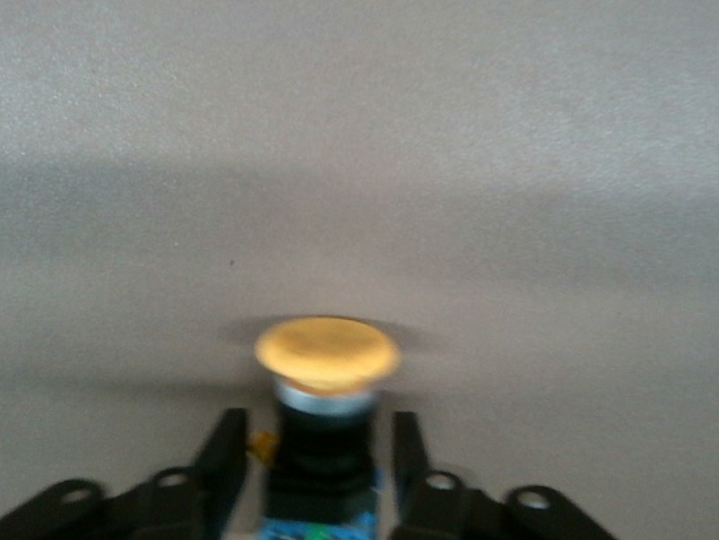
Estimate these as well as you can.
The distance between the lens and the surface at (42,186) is 6.2 inches.
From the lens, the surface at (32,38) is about 5.8 inches away.
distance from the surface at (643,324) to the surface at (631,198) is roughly 1.6 inches
